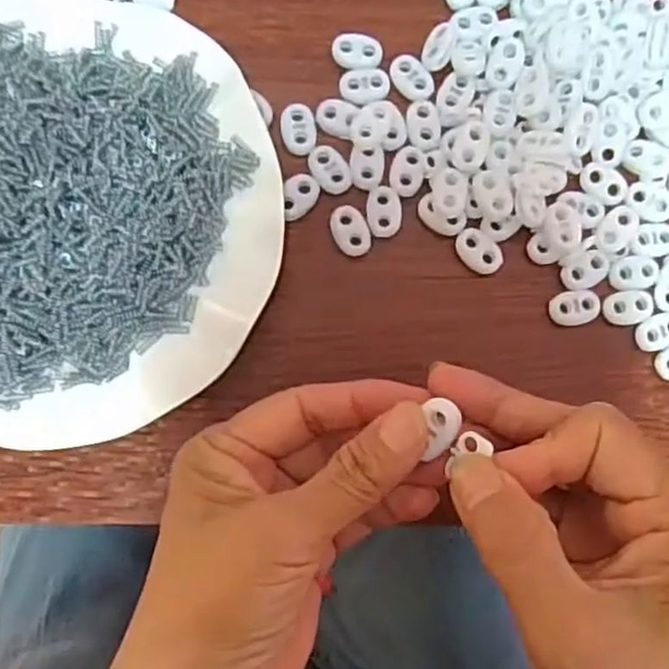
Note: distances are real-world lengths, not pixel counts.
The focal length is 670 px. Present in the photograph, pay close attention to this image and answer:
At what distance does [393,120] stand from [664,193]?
0.13 meters

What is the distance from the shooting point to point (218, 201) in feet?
0.95

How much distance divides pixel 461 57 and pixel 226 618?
25.3 centimetres

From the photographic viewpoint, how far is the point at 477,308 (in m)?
0.30

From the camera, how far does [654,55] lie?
303 mm

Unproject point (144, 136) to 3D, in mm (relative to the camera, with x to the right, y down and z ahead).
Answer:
(-78, -81, 288)

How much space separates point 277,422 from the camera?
0.753 ft

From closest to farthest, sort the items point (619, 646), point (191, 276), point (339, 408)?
1. point (619, 646)
2. point (339, 408)
3. point (191, 276)

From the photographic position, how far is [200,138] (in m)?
0.29

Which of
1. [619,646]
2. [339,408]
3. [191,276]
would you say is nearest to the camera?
[619,646]

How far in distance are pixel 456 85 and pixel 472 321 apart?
10.8cm

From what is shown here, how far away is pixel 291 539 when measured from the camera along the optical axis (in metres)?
0.20

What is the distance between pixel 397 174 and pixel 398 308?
6.0 cm

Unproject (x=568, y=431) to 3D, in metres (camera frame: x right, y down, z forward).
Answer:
(0.073, 0.030, 0.204)

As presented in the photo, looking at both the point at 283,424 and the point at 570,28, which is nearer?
the point at 283,424

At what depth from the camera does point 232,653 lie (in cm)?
18.8

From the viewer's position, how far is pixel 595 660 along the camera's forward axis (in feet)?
0.57

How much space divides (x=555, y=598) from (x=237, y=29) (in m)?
0.28

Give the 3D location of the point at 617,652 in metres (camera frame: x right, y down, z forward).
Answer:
(0.077, 0.086, 0.172)

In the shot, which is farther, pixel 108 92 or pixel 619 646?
pixel 108 92

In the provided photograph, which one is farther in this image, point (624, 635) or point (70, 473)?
point (70, 473)

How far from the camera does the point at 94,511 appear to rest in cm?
29.0

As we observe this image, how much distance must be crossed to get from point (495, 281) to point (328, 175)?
3.48 inches
